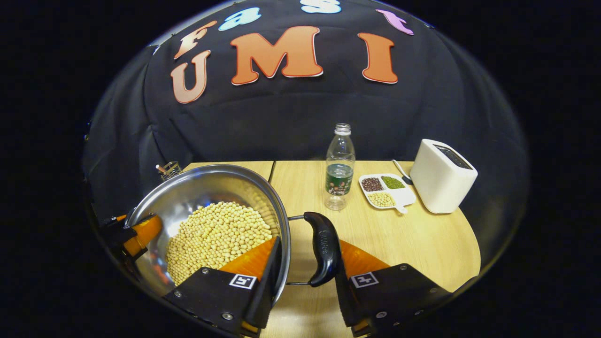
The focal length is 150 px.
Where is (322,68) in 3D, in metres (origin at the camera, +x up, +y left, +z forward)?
(0.430, -0.077, 0.413)

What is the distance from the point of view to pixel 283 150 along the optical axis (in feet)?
2.089

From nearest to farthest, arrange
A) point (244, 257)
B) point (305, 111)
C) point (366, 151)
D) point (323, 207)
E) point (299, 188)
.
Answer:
point (244, 257), point (323, 207), point (299, 188), point (305, 111), point (366, 151)

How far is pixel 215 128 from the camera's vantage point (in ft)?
1.811

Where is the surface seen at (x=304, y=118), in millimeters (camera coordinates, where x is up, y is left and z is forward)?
(241, -14, 551)

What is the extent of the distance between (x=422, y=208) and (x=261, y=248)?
1.406 feet

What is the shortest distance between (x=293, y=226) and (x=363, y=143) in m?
0.495

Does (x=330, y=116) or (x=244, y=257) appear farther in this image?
(x=330, y=116)

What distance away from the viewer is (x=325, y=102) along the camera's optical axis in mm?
506

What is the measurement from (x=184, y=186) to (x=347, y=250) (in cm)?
25.7

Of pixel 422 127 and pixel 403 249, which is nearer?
pixel 403 249

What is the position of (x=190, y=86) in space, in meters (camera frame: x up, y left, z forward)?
(0.435, 0.489, 0.411)

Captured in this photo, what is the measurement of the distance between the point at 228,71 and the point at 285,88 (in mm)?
249

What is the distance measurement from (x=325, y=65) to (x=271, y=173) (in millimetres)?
497

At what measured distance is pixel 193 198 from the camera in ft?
0.676

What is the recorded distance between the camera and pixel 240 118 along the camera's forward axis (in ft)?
1.752

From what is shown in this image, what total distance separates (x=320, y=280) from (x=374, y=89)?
25.35 inches

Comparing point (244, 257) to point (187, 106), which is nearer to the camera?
point (244, 257)

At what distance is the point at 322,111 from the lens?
531mm

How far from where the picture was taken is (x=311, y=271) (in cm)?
21.6

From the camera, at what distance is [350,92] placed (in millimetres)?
468

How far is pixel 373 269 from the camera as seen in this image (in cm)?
6.5

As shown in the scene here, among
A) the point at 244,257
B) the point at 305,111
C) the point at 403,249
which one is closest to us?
the point at 244,257
